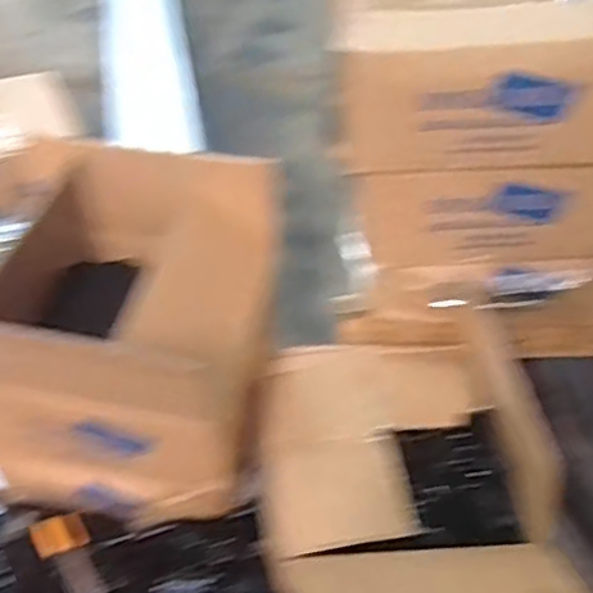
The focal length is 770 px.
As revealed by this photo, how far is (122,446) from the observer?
2.745 ft

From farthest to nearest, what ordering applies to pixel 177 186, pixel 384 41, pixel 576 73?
pixel 177 186 > pixel 384 41 > pixel 576 73

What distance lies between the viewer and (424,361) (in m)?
1.028

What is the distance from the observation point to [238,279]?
91.4 cm

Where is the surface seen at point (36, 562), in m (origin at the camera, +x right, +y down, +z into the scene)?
(-0.303, 0.311, 0.883)

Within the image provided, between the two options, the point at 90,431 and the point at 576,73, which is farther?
the point at 90,431

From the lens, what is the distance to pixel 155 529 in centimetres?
96.2

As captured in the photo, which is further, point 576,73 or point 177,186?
point 177,186

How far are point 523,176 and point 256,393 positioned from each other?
0.402 meters

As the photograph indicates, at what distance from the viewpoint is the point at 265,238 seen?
2.993ft

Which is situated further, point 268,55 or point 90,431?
point 268,55

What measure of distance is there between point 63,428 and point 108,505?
13.4 cm

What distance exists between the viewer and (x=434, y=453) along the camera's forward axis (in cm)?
91.9

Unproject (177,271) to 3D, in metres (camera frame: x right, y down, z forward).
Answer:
(-0.139, -0.028, 0.911)

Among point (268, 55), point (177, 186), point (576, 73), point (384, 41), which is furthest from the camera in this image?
point (268, 55)

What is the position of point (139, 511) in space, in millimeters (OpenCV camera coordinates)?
(-192, 264, 929)

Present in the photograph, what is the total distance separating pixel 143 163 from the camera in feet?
2.964

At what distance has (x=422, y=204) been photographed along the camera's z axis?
2.877 feet

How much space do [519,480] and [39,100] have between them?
1136 millimetres

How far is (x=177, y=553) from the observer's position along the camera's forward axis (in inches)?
35.22

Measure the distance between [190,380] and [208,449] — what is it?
117mm

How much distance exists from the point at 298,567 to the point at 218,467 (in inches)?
5.64

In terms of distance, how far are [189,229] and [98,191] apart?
0.120 meters
